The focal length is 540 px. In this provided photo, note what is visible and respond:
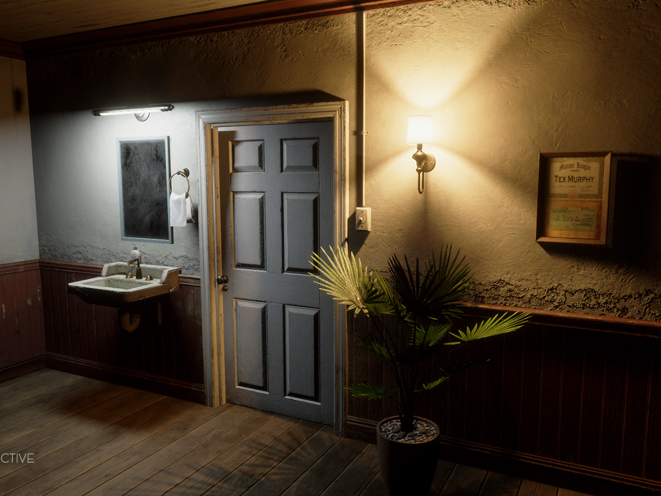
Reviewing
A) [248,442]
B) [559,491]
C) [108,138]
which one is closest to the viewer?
[559,491]

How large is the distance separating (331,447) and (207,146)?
203cm

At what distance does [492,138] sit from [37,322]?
383 centimetres

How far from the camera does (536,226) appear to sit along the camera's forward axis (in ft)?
8.62

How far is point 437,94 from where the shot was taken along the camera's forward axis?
2785 millimetres

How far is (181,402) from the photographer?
12.4 feet

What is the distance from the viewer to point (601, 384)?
2.59 metres

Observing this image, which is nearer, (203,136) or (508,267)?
(508,267)

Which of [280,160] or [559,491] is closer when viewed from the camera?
[559,491]

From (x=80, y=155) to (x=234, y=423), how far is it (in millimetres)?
2302

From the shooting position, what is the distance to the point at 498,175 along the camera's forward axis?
106 inches

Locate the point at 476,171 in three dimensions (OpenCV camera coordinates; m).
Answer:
(0.74, -0.39, 2.73)

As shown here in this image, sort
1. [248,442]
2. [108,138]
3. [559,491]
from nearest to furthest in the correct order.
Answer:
[559,491], [248,442], [108,138]

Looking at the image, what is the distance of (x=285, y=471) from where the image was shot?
2860 millimetres

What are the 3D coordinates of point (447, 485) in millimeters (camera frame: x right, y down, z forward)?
(596, 1208, 2732)

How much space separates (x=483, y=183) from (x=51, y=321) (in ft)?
11.9

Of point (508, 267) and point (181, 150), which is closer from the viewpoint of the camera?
point (508, 267)

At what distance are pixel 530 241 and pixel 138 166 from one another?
106 inches

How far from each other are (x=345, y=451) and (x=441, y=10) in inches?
96.2

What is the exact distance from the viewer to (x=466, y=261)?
9.26 feet

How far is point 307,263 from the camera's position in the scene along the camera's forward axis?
3379mm

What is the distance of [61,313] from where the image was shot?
4.35 m

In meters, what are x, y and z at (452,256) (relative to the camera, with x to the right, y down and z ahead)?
(0.65, 0.05, 2.87)
